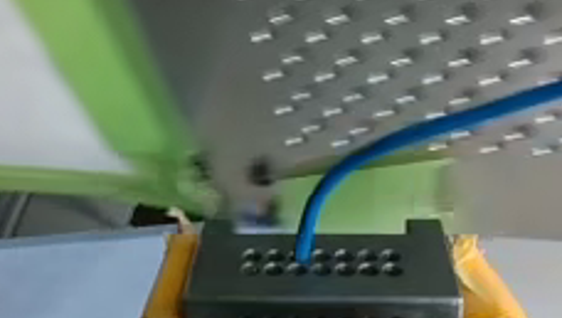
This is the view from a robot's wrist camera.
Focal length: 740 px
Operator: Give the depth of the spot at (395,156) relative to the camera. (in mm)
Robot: 312mm.
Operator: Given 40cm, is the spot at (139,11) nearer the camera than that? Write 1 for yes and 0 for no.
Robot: 1
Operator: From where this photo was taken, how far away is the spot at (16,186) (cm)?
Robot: It's about 40.3cm away.
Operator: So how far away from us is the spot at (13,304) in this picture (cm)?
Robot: That's 41.8cm.
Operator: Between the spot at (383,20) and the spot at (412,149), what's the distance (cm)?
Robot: 7.1cm
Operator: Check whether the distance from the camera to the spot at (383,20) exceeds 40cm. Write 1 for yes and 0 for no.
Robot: 0
